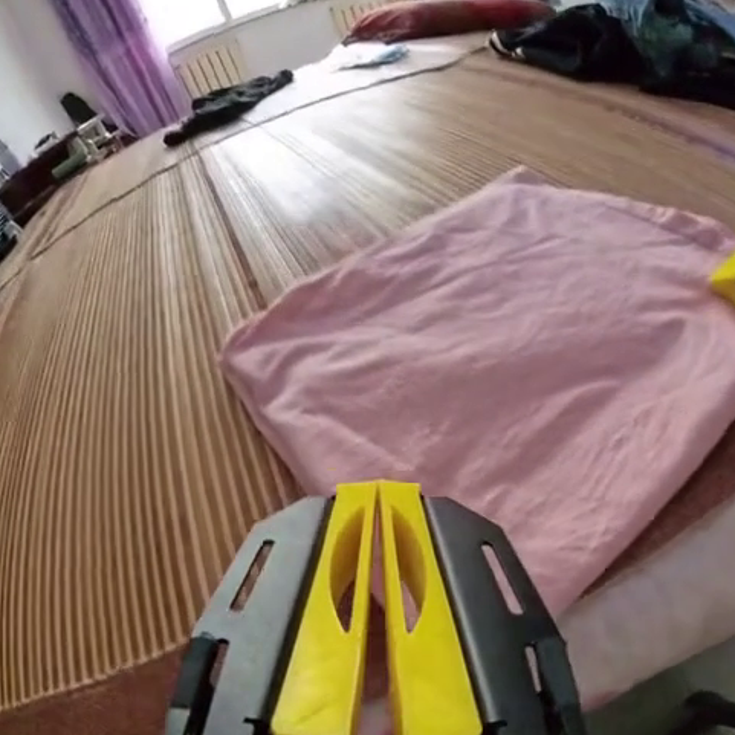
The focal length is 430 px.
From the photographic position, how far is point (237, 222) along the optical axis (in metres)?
0.744

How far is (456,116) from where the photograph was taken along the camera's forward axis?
2.860 feet

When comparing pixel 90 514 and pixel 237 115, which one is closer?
pixel 90 514

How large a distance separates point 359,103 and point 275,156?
1.117 feet

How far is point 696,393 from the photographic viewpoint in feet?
0.952

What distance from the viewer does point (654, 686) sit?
0.687 m

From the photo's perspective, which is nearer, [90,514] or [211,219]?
[90,514]

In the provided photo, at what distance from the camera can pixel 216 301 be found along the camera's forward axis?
0.580 meters

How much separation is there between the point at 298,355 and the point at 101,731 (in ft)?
1.218

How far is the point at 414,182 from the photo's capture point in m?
0.676

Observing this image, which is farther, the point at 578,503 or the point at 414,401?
the point at 414,401

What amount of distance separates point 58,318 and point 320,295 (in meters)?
0.619

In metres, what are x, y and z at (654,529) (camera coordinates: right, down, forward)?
(0.205, 0.102, 0.250)

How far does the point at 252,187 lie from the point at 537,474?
2.611 feet

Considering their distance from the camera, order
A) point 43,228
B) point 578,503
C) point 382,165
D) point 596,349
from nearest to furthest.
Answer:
1. point 578,503
2. point 596,349
3. point 382,165
4. point 43,228

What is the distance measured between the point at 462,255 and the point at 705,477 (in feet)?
1.021

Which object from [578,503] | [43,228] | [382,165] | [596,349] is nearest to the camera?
[578,503]

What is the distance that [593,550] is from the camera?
9.32 inches

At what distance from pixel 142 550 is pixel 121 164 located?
188.7cm

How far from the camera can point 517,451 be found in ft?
0.973

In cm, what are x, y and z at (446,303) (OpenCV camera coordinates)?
(7.4, -6.3, 41.1)

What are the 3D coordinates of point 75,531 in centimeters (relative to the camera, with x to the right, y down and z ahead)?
(-31.0, 15.2, 37.1)

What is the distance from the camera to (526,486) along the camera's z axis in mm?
278
